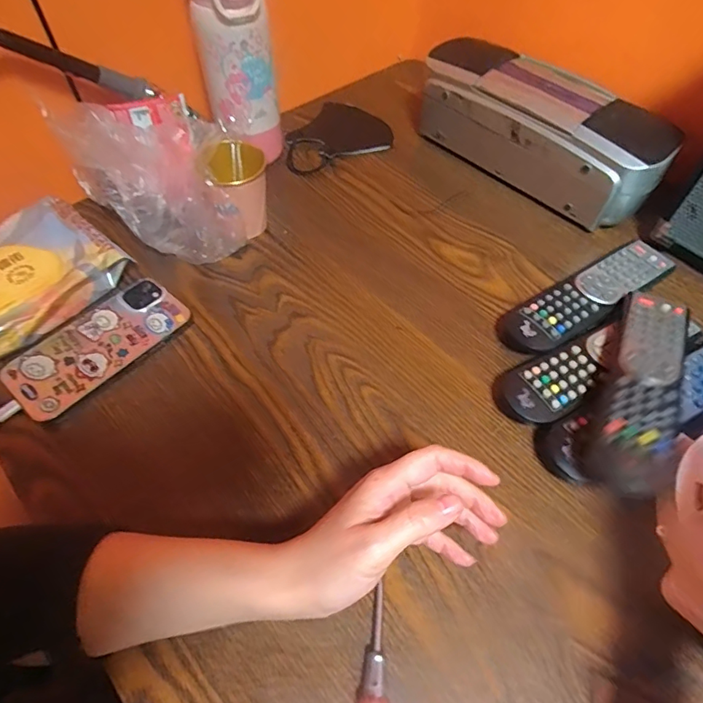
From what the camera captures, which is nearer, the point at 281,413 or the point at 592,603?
the point at 592,603

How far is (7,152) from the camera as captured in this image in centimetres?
51.7

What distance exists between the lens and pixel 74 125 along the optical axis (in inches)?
16.59

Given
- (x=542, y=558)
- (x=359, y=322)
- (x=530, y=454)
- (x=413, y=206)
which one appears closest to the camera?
(x=542, y=558)

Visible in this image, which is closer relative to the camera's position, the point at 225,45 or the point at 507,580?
the point at 507,580

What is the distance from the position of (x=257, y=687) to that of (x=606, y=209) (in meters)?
0.500

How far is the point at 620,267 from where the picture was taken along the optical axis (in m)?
0.455

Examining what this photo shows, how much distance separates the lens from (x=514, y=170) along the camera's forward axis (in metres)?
0.533

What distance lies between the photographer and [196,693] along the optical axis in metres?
0.277

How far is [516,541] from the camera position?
32.9 centimetres

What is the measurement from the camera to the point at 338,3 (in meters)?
0.589

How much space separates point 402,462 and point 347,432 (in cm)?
10.9

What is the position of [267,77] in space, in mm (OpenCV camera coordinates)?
(-85, -276, 482)

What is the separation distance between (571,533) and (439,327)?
0.643ft

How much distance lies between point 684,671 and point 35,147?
73.2cm

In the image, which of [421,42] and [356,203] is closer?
[356,203]

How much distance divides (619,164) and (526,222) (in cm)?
10.2

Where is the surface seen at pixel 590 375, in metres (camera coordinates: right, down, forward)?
(0.189, 0.019, 0.378)

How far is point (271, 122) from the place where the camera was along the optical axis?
53.6 cm

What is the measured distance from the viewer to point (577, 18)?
0.811m

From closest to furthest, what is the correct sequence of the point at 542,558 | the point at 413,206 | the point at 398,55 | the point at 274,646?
the point at 274,646 → the point at 542,558 → the point at 413,206 → the point at 398,55

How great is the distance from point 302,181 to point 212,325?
0.724ft

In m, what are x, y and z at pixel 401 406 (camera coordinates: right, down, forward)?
(0.041, 0.045, 0.392)
